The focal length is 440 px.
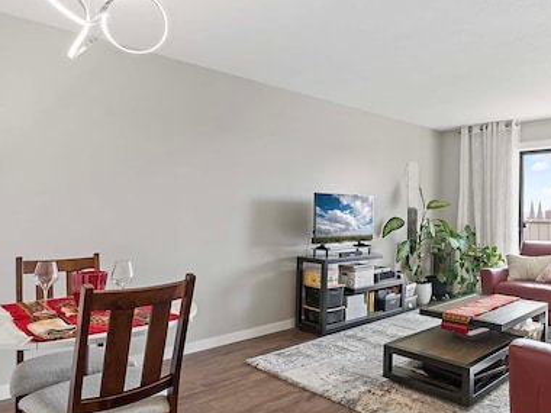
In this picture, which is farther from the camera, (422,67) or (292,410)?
(422,67)

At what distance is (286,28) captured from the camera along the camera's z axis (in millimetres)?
3012

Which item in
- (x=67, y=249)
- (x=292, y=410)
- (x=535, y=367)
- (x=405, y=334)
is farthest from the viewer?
(x=405, y=334)

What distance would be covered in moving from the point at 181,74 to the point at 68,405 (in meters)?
2.87

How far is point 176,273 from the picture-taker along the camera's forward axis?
3.87 meters

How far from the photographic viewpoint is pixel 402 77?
392 cm

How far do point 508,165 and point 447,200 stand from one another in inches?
44.1

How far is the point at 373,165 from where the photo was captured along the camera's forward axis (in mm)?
5431

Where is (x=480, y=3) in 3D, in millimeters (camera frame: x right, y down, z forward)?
(1195, -1186, 2413)

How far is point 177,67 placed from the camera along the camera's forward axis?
3873 millimetres

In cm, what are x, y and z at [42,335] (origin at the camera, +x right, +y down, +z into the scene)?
(-81, 46, 174)

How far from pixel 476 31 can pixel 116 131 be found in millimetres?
2712

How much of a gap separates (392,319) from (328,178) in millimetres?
1720

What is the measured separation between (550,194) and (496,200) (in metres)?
0.72

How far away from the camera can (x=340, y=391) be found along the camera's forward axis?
9.66 feet

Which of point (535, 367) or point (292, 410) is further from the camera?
point (292, 410)

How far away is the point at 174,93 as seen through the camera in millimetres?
3857

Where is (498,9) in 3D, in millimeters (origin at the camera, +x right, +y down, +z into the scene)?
(1329, -1182, 2460)

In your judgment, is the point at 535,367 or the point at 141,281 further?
the point at 141,281

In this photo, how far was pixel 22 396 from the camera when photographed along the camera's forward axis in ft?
6.74

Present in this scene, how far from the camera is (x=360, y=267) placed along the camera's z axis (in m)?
4.60

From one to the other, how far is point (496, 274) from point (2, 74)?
4.59m

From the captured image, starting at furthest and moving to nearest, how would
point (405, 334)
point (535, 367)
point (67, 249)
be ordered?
point (405, 334)
point (67, 249)
point (535, 367)
